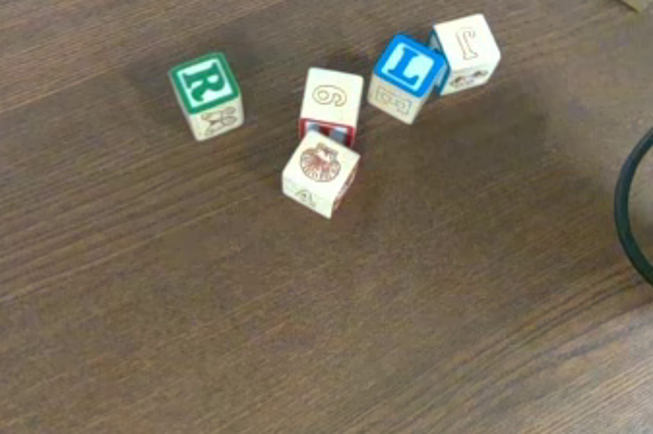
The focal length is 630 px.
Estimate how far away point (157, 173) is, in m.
0.347
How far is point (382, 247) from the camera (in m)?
0.348
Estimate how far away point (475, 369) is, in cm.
33.6
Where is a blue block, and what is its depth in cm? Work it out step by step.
Location: (409, 68)
Endpoints: (384, 53), (436, 79)
Span in pixels = √((436 − 384)² + (79 − 53)²) = 58 px
Actual span ≈ 3.2 cm
Depth = focal length × actual span / span in pixels = 630 × 3.2 / 58 = 34.8 cm
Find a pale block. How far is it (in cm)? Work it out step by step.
Location: (318, 175)
Endpoints: (302, 204), (336, 143)
Span in pixels = √((336 − 302)² + (204 − 143)²) = 70 px
Actual span ≈ 3.7 cm
Depth = focal length × actual span / span in pixels = 630 × 3.7 / 70 = 33.3 cm
